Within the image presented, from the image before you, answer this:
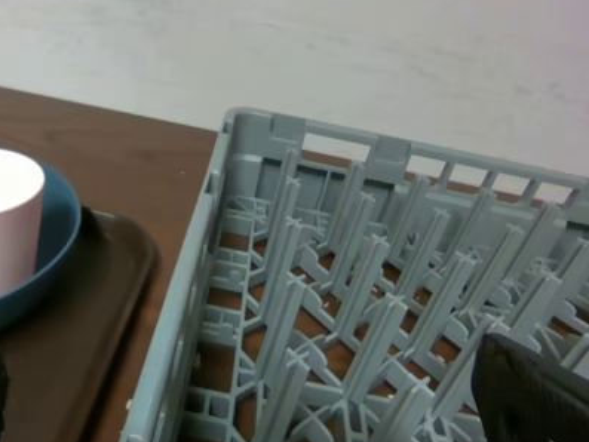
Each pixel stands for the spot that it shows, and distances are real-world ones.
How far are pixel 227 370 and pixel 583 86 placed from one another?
0.535 m

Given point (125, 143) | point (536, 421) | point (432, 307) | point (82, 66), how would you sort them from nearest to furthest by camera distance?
point (536, 421)
point (432, 307)
point (125, 143)
point (82, 66)

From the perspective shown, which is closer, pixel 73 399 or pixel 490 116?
pixel 73 399

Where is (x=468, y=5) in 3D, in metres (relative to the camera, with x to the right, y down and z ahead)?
(0.188, -0.236, 0.544)

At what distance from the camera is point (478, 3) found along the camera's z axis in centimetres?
54.3

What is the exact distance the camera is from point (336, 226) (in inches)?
16.58

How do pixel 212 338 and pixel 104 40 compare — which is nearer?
pixel 212 338

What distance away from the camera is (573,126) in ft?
2.023

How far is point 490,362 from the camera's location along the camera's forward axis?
0.097 meters

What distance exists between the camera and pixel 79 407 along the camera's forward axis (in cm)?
24.9

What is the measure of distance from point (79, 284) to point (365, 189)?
0.817ft

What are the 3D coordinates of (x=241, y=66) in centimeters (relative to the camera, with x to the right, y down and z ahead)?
(-6.5, -18.8, 57.2)

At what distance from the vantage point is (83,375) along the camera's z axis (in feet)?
0.871

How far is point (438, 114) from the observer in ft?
1.988

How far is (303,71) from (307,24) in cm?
5.4

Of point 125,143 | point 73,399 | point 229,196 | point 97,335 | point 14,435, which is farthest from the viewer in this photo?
point 125,143

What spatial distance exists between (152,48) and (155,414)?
1.659 feet

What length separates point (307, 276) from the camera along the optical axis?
1.310ft

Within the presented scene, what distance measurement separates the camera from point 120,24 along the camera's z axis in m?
0.546

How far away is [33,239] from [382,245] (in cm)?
21.3

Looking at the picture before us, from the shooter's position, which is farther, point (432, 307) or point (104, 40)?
point (104, 40)

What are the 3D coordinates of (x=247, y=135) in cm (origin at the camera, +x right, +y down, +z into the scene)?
(-4.2, -7.3, 41.1)

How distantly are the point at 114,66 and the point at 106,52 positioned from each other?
0.062 ft
